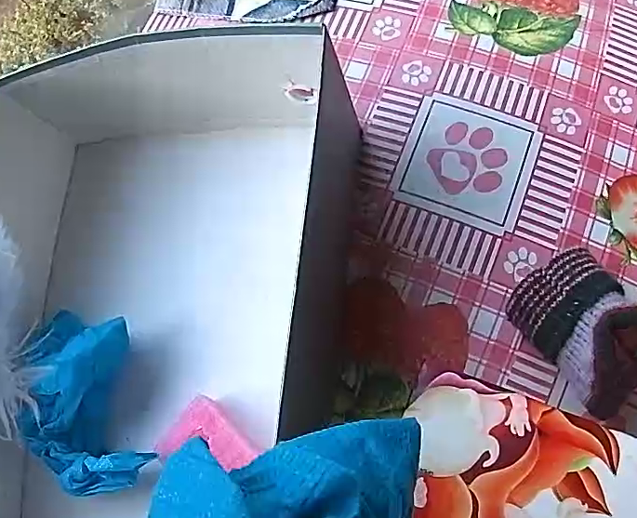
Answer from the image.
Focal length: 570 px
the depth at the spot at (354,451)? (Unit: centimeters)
It's roughly 10.4 centimeters from the lens.
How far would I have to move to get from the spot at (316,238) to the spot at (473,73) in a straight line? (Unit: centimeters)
Close to 17.2 centimeters.
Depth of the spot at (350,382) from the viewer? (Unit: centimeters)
29.9 centimeters from the camera.
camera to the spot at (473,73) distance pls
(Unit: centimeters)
It's about 33.5 centimeters away.
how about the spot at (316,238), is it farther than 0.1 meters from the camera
yep
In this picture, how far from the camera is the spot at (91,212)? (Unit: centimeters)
About 36.3 centimeters from the camera.
